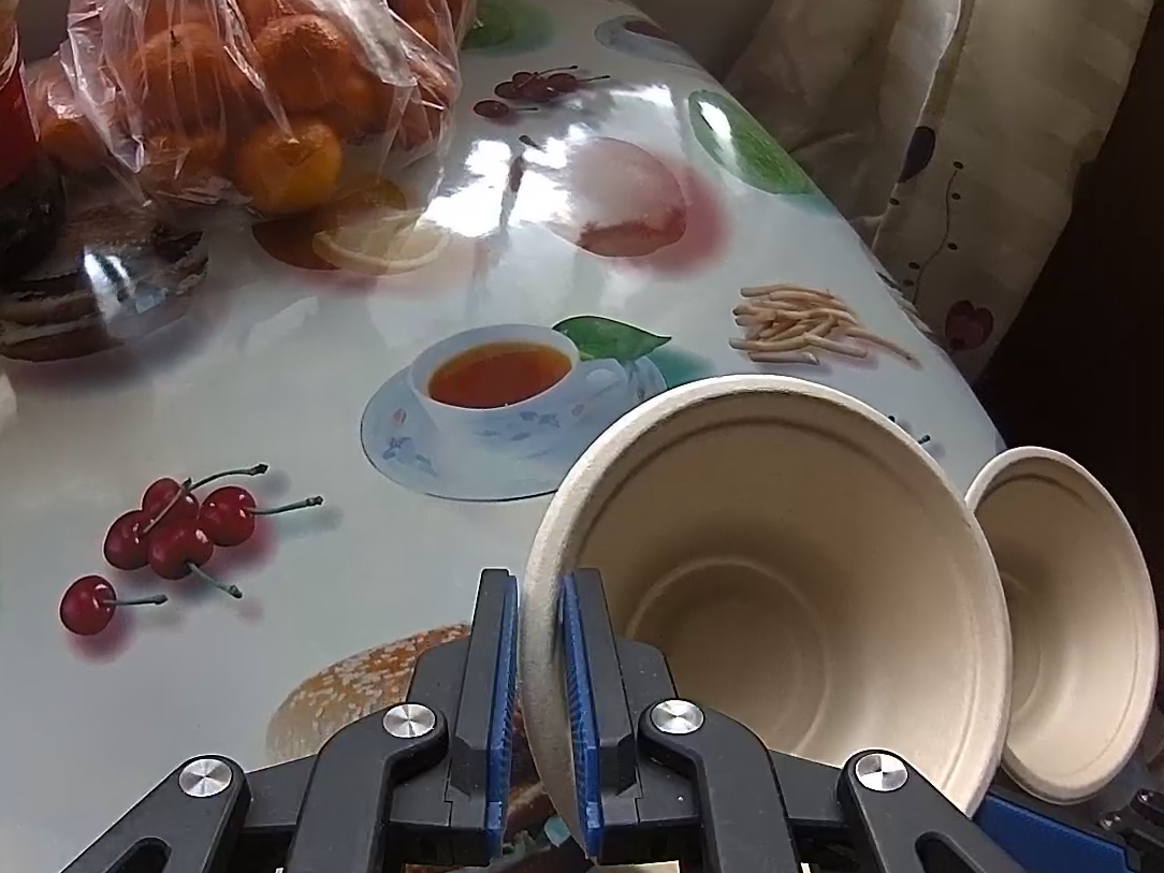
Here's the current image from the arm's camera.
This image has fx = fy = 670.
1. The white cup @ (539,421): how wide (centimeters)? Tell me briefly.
Around 6.5 centimetres across.
